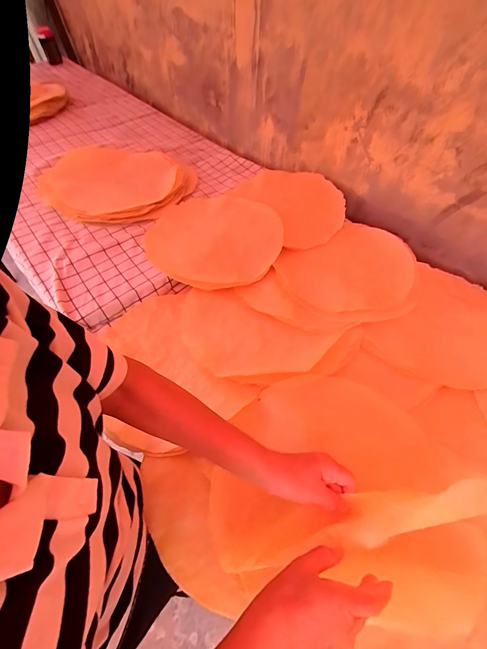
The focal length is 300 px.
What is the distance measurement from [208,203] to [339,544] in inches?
34.15

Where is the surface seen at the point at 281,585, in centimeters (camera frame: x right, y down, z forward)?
(3.7, 25.4, 29.4)

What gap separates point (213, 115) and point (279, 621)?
1.496 metres

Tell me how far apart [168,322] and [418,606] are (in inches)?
24.02

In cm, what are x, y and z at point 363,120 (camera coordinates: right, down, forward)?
(32.3, -54.8, 81.0)

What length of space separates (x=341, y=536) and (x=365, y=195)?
34.10 inches

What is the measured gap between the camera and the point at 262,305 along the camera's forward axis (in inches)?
27.23

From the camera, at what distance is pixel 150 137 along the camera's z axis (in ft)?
3.978

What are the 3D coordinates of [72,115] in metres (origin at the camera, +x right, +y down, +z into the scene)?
(-0.735, -0.897, 1.296)

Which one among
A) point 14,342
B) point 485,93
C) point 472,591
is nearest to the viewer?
point 14,342

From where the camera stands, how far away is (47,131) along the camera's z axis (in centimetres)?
116.4

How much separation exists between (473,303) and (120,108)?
5.173 ft

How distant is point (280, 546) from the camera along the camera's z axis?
394mm

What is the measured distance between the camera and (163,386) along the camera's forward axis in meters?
0.385

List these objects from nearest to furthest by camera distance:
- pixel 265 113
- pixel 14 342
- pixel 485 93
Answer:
pixel 14 342, pixel 485 93, pixel 265 113

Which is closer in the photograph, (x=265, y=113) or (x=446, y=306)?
(x=446, y=306)

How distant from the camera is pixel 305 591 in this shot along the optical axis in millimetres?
282

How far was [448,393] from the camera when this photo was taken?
56.4cm

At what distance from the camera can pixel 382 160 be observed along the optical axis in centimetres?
81.2

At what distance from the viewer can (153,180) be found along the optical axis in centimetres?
90.5

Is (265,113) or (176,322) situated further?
(265,113)

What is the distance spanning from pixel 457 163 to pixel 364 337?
47.6 centimetres
